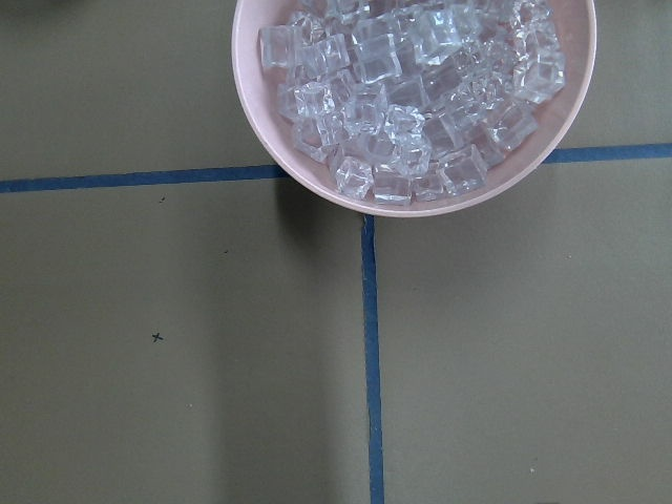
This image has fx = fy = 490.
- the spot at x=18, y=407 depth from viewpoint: 38.9 cm
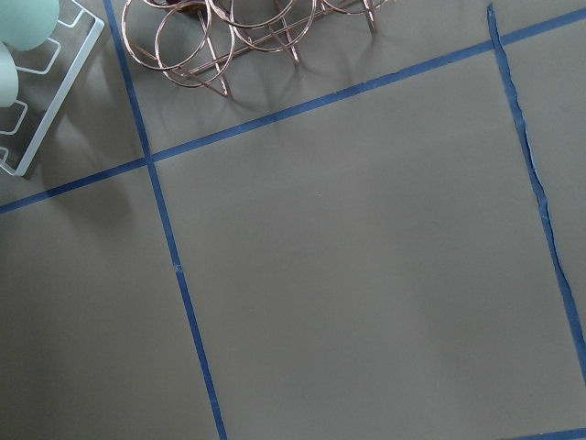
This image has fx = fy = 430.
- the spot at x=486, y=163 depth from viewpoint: 42.9 cm
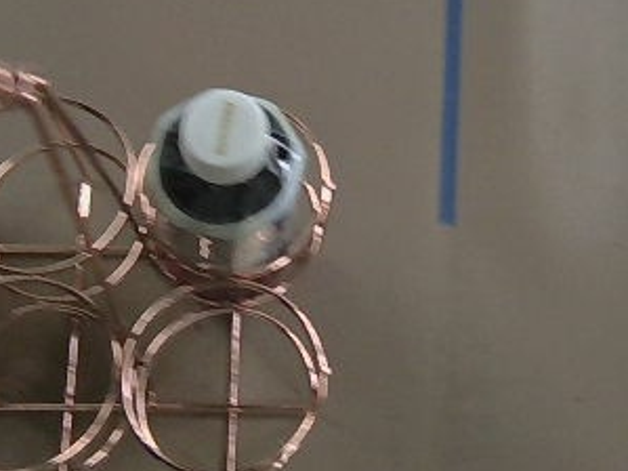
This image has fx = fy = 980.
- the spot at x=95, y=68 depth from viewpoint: 57.7 cm
